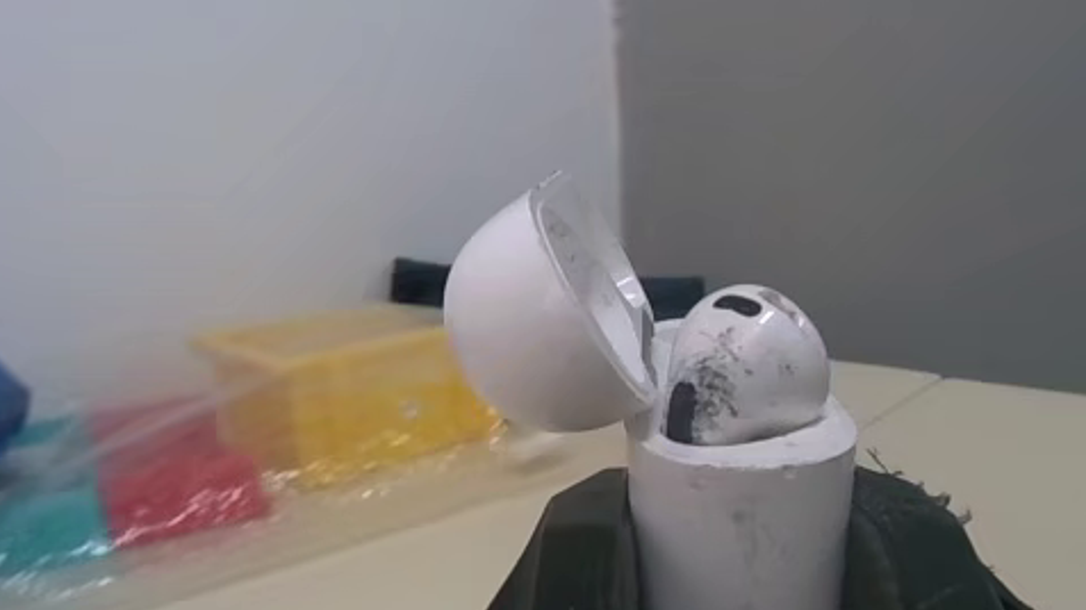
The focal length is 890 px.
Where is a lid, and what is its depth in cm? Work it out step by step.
Position in the image: (549, 317)
Edge pixels: (496, 215), (601, 425)
Size in pixels = sqrt((601 - 496)**2 + (425 - 215)**2) = 235 px
Actual size ~ 2.0 cm
Depth = focal length * actual size / size in pixels = 890 * 2.0 / 235 = 7.6 cm
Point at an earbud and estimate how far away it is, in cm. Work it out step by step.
Position in the image: (747, 360)
Edge pixels: (670, 365), (827, 365)
Size in pixels = 827 - 670 = 157 px
Actual size ~ 1.4 cm
Depth = focal length * actual size / size in pixels = 890 * 1.4 / 157 = 7.9 cm
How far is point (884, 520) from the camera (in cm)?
7.7
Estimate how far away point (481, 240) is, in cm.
7.5
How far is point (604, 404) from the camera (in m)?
0.074
